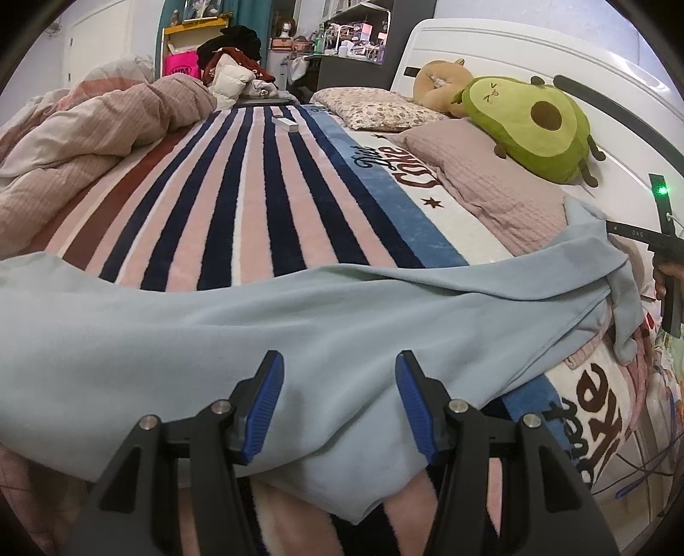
Between point 555,385 and the bed at pixel 274,180, the more distant from the lens is the bed at pixel 274,180.
For point 286,189 versus point 196,377, the deeper object is point 286,189.
The distance of point 297,88 from the bed at pixel 274,180 is about 188.5 centimetres.
Point 201,383 sits 13.1 centimetres from the camera.
In this image, the depth of point 303,442 is roughly 12.4 centimetres.
In this image, the depth of point 297,88 is roughly 162.8 centimetres.
